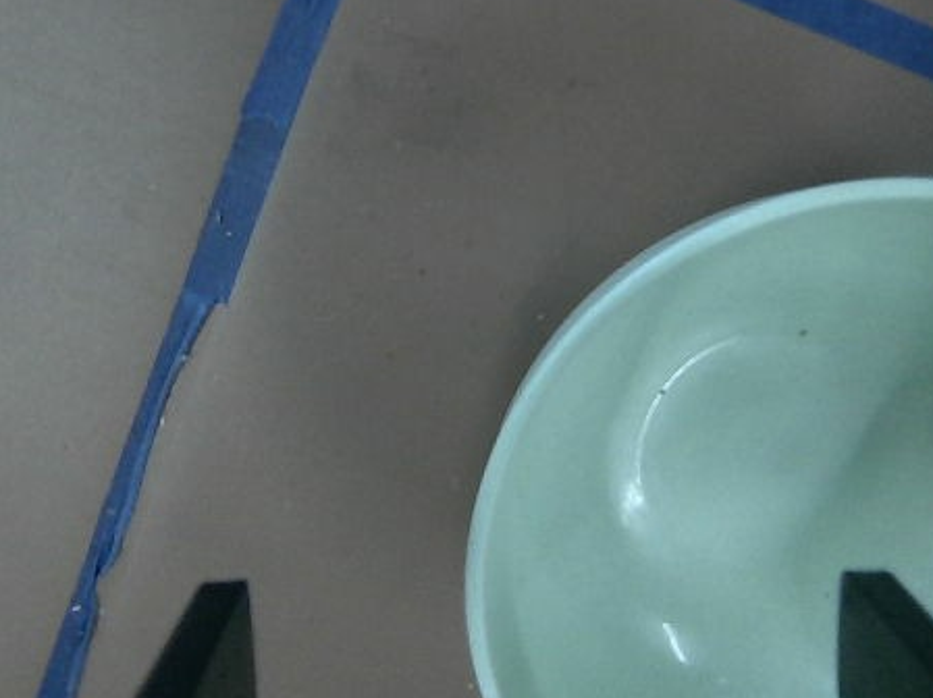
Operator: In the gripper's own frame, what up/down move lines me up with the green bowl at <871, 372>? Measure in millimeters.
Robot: 26 millimeters up
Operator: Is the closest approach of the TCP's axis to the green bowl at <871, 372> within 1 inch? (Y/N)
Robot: N
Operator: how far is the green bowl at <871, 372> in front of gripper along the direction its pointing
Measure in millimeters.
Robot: 48 millimeters
